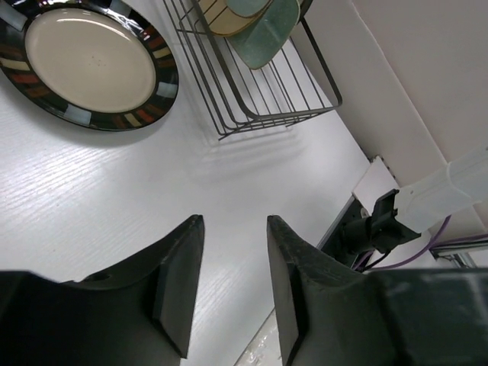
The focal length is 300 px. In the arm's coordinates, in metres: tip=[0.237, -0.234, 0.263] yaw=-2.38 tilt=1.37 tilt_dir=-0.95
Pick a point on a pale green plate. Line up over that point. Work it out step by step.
Pale green plate: at (258, 43)
Going straight down, the gripper lands at: (119, 279)
Error right in the image ~ 0.143 m
Error up in the image ~ 0.392 m
Image right, in the arm's axes = (cos(yaw), sin(yaw)) = (cos(-2.38), sin(-2.38)) = (-0.724, -0.690)
Image up, in the arm's axes = (-sin(yaw), cos(yaw)) = (0.690, -0.724)
Move = error right * image right + error up * image up = 0.143 * (-0.724, -0.690) + 0.392 * (0.690, -0.724) = (0.167, -0.382) m
Target = tip + move = (0.237, -0.234) + (0.167, -0.382) = (0.404, -0.616) m
Distance to move = sqrt(0.167**2 + (-0.382)**2) = 0.417 m
Lined up before the move (within 0.02 m)? 0.417 >= 0.02, so no
